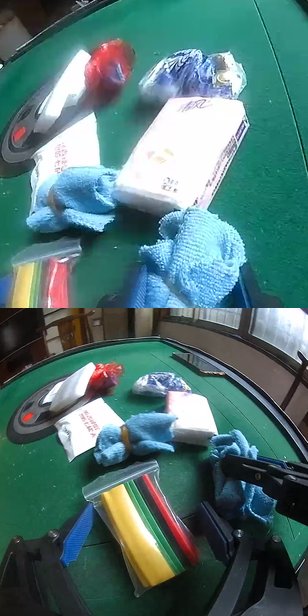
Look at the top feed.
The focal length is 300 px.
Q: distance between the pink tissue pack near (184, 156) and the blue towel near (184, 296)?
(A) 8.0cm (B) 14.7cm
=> (A) 8.0cm
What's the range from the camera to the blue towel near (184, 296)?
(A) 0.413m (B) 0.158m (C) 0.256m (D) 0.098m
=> (D) 0.098m
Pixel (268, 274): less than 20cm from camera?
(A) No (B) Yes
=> (B) Yes
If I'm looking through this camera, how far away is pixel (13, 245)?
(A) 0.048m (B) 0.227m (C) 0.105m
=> (B) 0.227m
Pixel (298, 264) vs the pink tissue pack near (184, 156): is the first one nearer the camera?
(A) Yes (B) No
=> (A) Yes
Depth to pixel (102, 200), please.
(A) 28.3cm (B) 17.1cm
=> (B) 17.1cm
